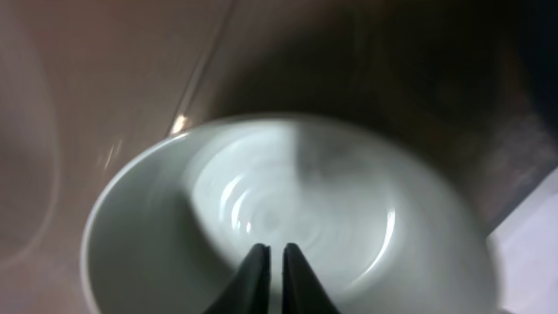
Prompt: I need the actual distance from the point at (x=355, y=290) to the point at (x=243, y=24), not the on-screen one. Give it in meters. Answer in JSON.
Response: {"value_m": 0.128}

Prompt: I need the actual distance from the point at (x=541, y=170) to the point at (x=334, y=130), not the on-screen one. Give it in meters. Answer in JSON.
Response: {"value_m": 0.086}

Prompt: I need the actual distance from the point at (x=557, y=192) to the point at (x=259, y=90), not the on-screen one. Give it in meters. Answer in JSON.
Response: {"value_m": 0.130}

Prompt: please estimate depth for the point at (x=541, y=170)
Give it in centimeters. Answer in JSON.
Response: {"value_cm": 12.5}

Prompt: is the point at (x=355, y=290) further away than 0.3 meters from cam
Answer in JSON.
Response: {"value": false}

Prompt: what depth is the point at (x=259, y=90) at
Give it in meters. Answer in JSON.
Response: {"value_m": 0.122}

